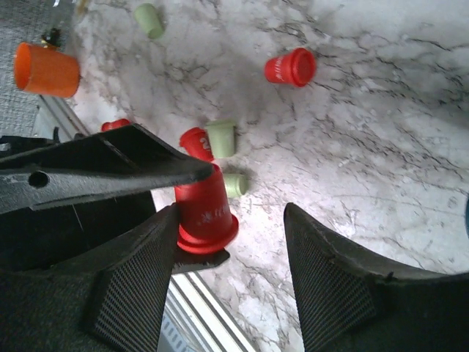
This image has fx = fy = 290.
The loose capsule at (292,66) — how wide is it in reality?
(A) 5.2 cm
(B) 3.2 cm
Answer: (B) 3.2 cm
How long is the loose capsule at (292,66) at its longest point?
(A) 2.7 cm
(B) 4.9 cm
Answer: (B) 4.9 cm
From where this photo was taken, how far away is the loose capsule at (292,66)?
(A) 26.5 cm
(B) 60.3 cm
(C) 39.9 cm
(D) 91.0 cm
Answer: (A) 26.5 cm
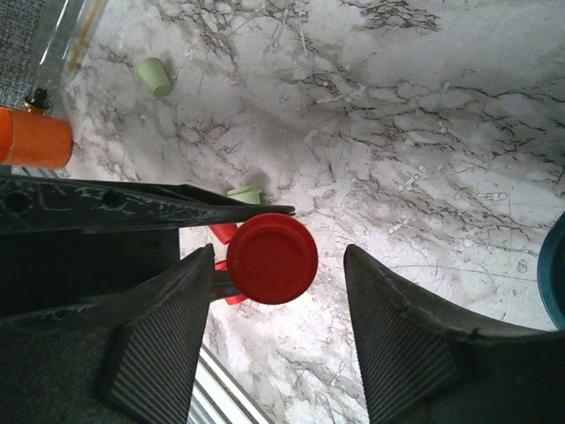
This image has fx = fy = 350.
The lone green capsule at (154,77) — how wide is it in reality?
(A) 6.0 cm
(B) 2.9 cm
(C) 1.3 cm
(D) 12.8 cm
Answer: (B) 2.9 cm
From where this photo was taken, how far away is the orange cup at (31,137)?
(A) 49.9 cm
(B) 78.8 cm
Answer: (A) 49.9 cm
